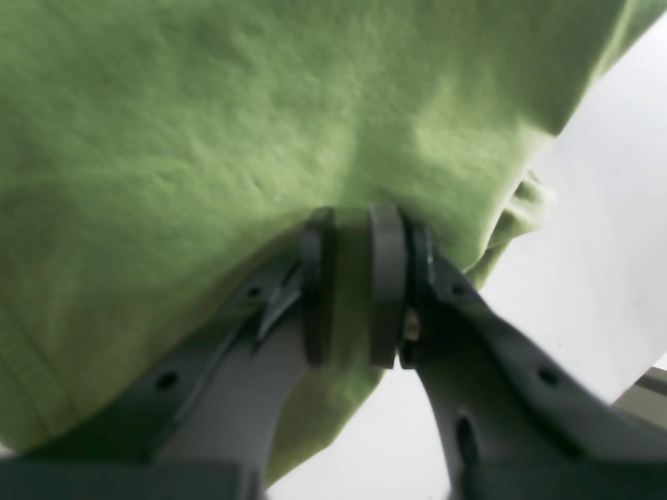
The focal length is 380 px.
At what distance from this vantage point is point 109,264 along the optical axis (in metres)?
0.104

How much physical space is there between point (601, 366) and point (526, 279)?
56mm

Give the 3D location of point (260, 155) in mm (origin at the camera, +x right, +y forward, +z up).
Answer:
(-21, 114, 28)

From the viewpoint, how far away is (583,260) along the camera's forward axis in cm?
16.4

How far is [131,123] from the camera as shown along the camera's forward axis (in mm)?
109

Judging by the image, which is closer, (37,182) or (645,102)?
(37,182)

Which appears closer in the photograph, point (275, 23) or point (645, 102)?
point (275, 23)

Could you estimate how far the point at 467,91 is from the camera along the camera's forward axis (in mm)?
118

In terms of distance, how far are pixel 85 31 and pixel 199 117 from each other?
0.037 m

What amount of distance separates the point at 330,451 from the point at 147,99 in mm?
134

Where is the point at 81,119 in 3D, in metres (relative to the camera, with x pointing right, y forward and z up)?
(-0.067, 0.106, 0.035)

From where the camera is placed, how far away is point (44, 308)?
10.8 centimetres

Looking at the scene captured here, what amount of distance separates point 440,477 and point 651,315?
12.5cm

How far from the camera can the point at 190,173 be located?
11.0 cm

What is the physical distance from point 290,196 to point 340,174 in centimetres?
1.6

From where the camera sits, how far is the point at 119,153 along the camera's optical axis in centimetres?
10.7

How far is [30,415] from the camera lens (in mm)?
109

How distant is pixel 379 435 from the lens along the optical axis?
0.483 ft

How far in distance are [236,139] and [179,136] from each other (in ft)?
0.051

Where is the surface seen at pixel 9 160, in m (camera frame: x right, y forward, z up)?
(-0.084, 0.104, 0.023)
